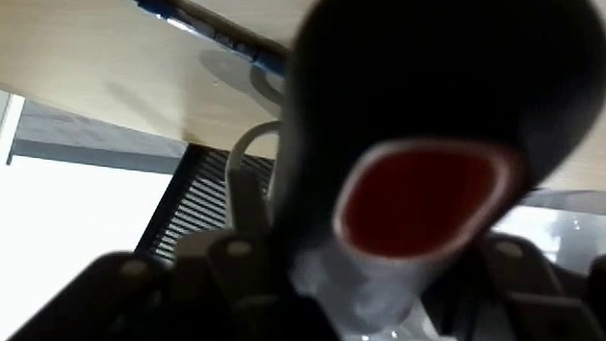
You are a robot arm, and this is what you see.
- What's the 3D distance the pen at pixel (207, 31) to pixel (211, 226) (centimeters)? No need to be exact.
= 32
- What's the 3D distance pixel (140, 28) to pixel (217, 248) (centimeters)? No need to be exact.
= 32
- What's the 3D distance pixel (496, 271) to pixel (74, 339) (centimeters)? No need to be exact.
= 7
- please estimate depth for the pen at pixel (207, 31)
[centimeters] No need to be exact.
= 39
